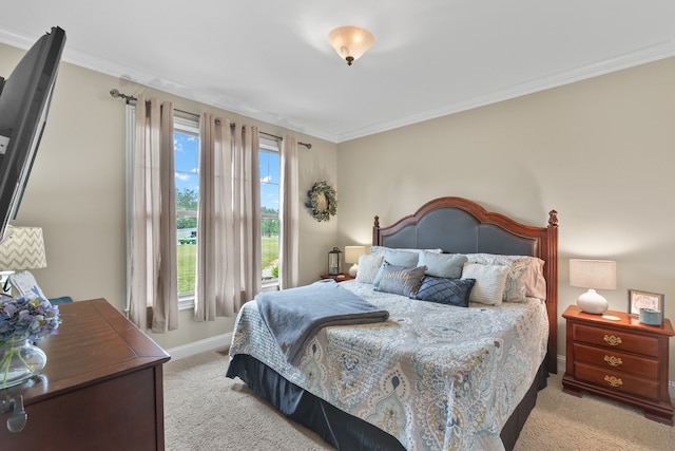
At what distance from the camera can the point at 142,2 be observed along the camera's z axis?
1.96m

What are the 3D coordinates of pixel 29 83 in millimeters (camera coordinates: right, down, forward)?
(-642, -294, 657)

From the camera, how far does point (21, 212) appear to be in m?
2.32

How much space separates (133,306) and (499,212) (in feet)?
11.8

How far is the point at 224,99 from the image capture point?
3389mm

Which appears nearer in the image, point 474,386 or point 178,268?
point 474,386

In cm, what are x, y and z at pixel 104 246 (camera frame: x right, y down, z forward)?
(-198, 18, 269)

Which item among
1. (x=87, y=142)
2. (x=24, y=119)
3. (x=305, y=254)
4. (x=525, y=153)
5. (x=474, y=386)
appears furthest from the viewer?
(x=305, y=254)

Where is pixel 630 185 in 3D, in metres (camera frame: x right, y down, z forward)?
(2.39, -0.33, 2.57)

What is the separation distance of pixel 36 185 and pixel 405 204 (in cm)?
352

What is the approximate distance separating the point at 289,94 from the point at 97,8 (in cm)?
165

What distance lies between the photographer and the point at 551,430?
6.63ft

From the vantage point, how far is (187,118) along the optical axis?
10.5 feet

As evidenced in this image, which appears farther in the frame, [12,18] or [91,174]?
[91,174]

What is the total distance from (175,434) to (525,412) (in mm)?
2253

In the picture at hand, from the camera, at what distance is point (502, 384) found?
1.64 m

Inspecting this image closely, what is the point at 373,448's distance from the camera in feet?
5.36

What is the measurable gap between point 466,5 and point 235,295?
3.23 m

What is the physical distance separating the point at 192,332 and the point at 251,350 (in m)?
1.15

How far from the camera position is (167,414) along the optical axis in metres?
2.17

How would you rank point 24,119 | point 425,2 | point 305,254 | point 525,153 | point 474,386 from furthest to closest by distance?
point 305,254 > point 525,153 > point 425,2 > point 474,386 > point 24,119

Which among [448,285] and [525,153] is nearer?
[448,285]

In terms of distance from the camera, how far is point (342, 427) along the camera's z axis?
1.80 meters
